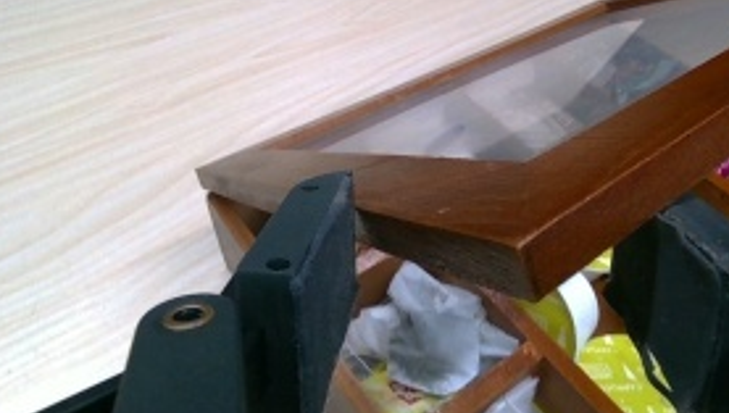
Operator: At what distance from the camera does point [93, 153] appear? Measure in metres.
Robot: About 0.331 metres.
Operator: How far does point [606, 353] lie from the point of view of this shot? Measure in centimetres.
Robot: Roughly 21.4 centimetres from the viewpoint.
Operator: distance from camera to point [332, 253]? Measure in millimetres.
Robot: It's roughly 85 millimetres from the lens.
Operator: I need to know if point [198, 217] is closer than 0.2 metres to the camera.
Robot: Nope.
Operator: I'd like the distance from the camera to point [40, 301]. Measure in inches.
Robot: 10.7 inches from the camera.
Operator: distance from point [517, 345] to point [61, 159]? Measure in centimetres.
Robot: Best guess: 26.2 centimetres.
